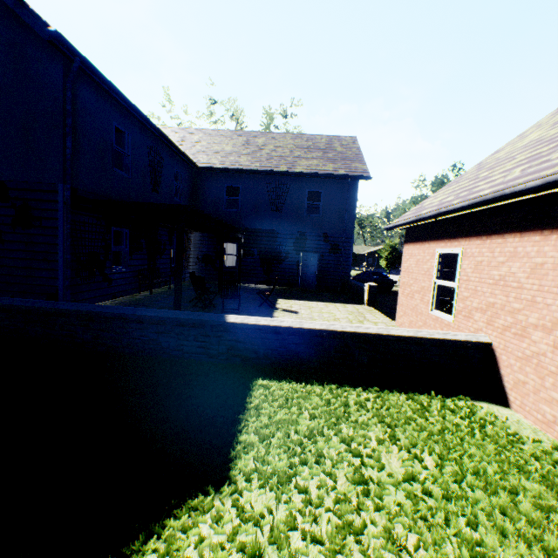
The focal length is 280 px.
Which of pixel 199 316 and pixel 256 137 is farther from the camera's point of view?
pixel 256 137

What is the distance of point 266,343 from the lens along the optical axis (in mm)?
5012

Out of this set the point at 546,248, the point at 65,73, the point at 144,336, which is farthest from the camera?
the point at 65,73

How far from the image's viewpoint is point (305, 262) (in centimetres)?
1720

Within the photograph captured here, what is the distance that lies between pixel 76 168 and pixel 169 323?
6.17m

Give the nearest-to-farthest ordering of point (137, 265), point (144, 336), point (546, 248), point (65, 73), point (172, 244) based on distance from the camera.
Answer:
point (546, 248), point (144, 336), point (65, 73), point (137, 265), point (172, 244)

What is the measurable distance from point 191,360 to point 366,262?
71583 millimetres

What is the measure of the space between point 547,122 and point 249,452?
1067cm

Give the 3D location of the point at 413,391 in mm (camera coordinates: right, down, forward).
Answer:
(2195, 1826, 4547)

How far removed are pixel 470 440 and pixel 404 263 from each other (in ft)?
20.5

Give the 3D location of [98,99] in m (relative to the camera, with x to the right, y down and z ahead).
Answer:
(-5.56, -5.50, 8.57)

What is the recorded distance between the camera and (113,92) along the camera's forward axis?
29.0ft

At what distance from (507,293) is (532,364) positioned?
1.14 metres

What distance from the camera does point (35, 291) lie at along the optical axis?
7.79 meters

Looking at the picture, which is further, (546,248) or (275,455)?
(546,248)

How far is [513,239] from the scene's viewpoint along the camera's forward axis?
14.8ft

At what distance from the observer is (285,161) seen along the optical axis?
696 inches

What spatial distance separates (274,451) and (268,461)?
145mm

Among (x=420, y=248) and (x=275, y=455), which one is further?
(x=420, y=248)

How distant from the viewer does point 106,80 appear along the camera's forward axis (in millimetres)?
8281

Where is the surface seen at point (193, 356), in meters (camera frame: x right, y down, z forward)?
(-1.57, 1.41, 5.09)

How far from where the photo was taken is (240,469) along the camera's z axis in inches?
103

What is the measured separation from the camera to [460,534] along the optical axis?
2135 mm
